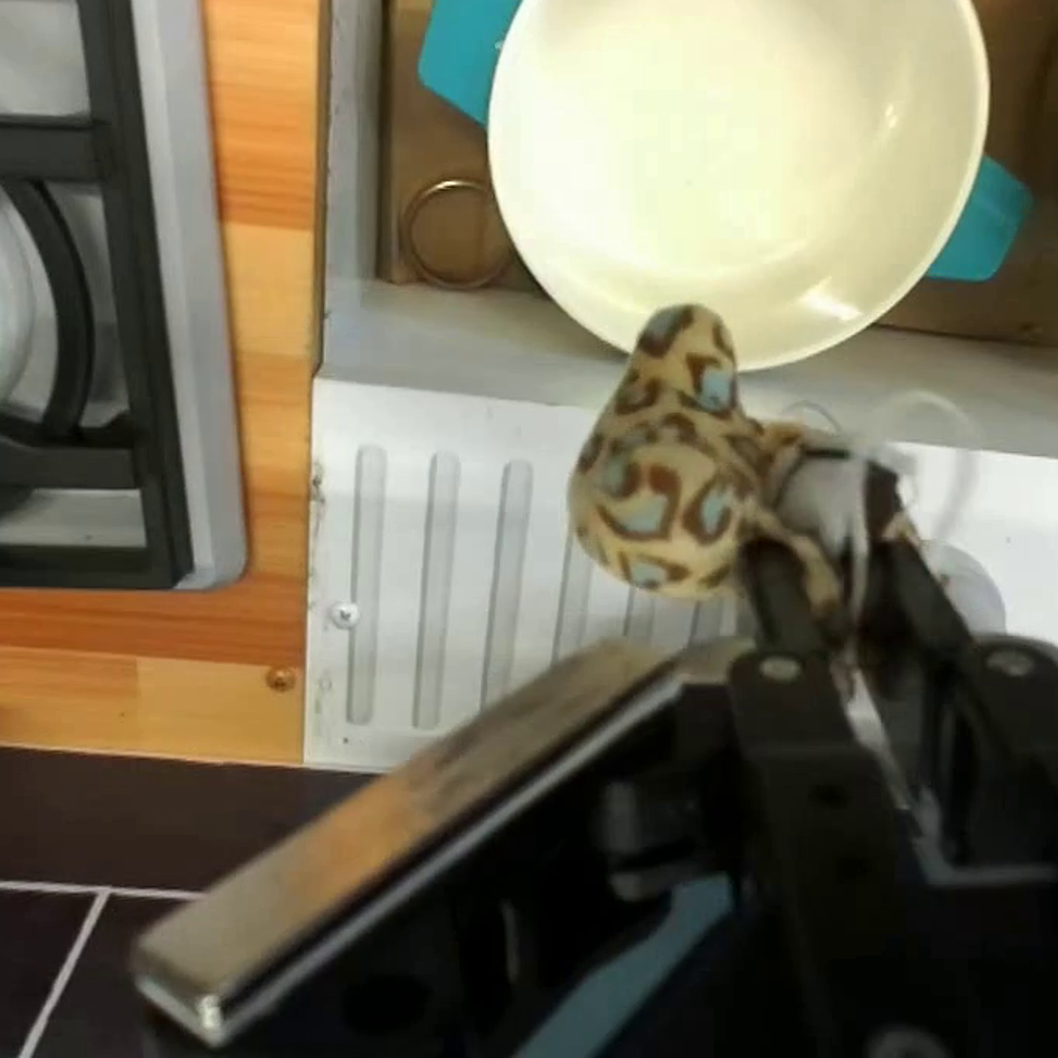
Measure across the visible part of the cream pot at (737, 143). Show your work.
True span: about 12.4 cm
Opposite edges: (487, 155), (981, 155)
Span in the image = 981 - 487 = 494 px
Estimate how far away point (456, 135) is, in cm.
33.4
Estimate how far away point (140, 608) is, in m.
0.29
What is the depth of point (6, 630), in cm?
29.4
